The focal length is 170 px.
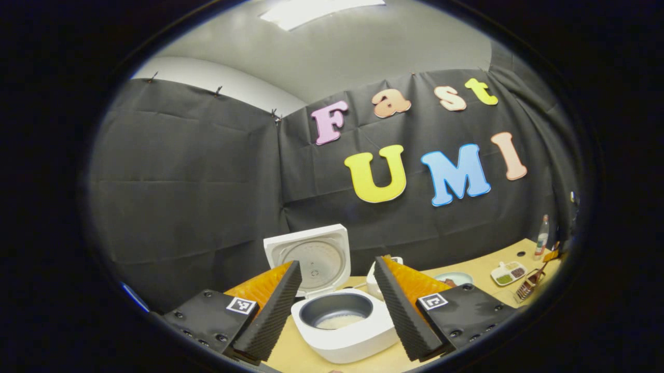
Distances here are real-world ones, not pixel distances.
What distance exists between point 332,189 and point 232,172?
2.197ft

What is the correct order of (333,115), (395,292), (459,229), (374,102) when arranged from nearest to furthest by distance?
(395,292) < (459,229) < (374,102) < (333,115)

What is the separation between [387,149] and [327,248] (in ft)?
2.34

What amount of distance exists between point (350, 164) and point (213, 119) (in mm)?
997

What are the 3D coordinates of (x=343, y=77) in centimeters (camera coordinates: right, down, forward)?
(19.0, -229.4, 237.0)

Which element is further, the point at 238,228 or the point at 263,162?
the point at 263,162

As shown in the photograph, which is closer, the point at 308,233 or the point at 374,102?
the point at 308,233

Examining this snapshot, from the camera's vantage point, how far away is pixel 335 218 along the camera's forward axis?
101.9 centimetres

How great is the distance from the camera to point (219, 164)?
83.0cm

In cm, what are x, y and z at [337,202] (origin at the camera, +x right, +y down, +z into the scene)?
(3.0, 9.9, 102.4)

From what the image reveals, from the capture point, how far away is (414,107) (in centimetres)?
82.2

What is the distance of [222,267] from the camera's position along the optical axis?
0.67 m

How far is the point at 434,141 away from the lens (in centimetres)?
76.3

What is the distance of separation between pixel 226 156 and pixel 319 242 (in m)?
0.88

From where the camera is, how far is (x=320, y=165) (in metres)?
1.12

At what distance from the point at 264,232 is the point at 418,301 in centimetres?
112.4

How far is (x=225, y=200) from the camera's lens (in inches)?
32.74

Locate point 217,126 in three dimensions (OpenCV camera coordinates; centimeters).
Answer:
(-77.6, -47.3, 83.2)

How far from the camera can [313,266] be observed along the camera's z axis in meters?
0.47

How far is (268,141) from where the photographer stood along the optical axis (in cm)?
129.8

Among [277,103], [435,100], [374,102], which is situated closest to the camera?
[435,100]

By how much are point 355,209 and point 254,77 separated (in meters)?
2.97

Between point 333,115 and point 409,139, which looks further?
point 333,115
